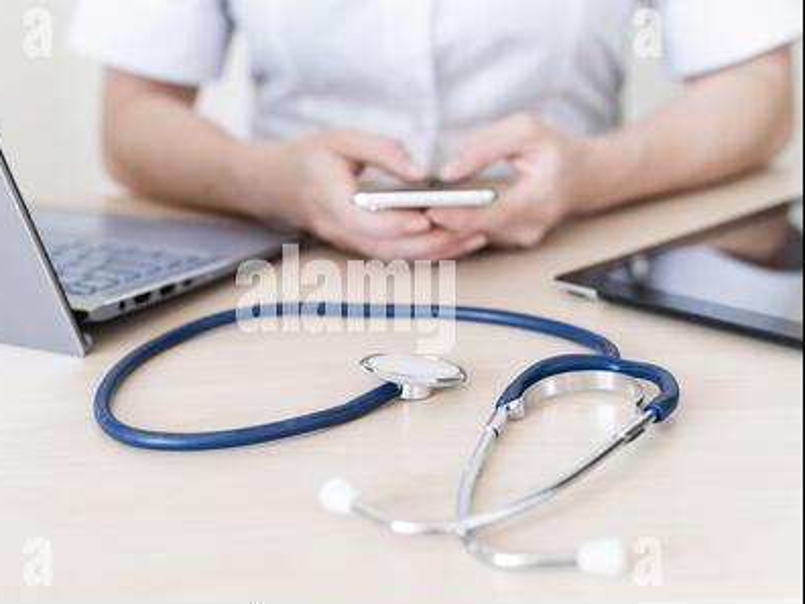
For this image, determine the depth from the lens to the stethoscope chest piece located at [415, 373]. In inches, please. 30.3
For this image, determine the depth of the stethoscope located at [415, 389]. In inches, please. 30.2
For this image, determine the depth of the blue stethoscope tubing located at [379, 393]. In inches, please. 29.9
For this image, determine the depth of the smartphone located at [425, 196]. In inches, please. 36.1
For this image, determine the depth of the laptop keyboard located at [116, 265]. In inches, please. 37.5
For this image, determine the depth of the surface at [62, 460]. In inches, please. 28.6
